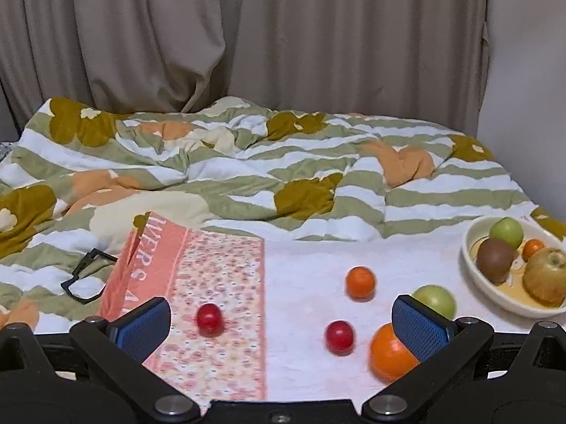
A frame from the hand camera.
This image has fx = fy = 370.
<question>Using only one horizontal arrow key, which one, left or right, walks a crosshair from the red fruit located at column 339, row 334 onto the green fruit located at column 436, row 296?</question>
<answer>right</answer>
<question>Which of the red fruit located at column 339, row 334 or the green fruit located at column 436, row 296 does not have the other one to its left, from the camera's view?</question>
<answer>the red fruit</answer>
